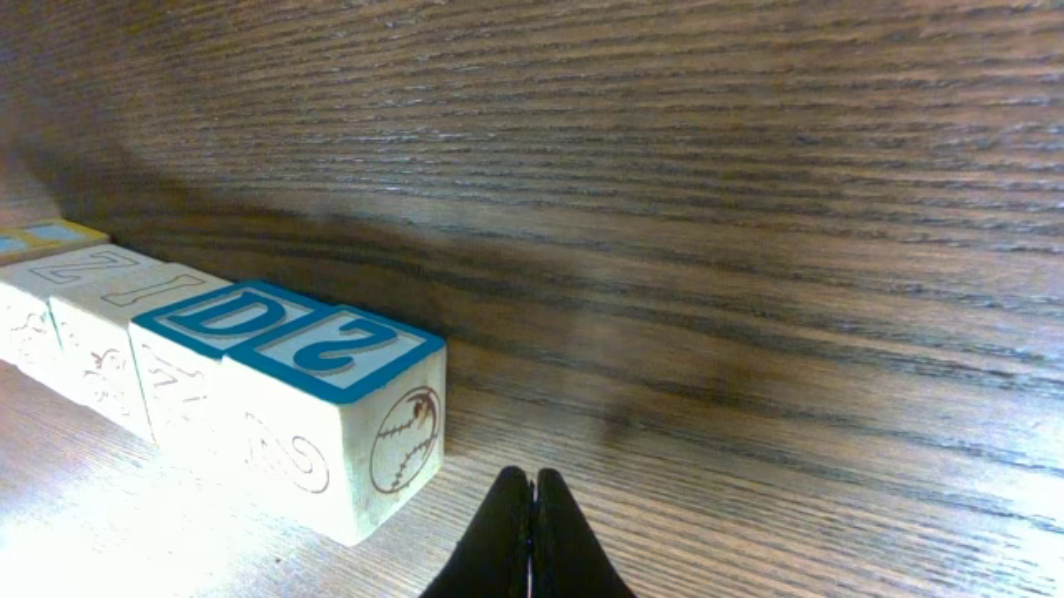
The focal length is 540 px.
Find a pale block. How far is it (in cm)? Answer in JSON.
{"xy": [334, 381], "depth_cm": 9.3}
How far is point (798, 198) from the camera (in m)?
0.07
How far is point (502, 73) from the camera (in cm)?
8.8
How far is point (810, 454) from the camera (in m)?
0.08
